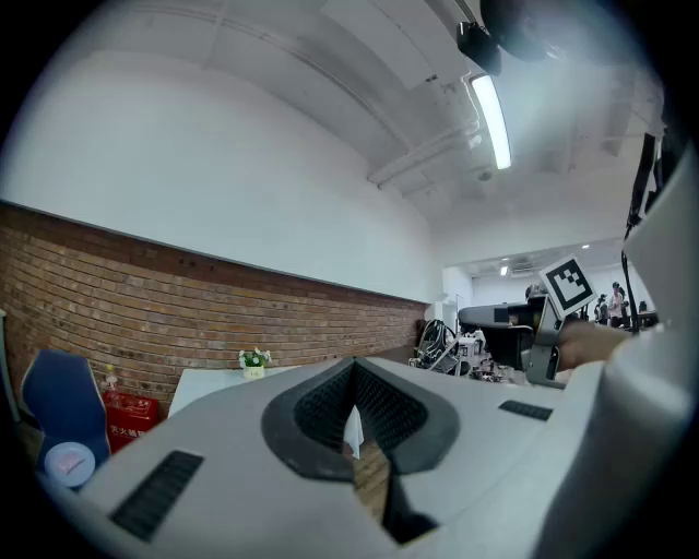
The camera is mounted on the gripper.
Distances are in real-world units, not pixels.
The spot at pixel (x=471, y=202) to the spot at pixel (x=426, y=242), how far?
My estimate is 1.15 metres.
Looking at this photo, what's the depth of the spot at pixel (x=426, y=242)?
2.70 metres from the camera.
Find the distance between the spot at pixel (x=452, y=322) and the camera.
3.24 metres, roughly.
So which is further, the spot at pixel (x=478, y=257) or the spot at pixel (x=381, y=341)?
The spot at pixel (x=478, y=257) is the farther one.
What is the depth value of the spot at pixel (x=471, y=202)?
That's 2.40 metres.
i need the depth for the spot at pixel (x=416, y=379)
0.08 metres or so.
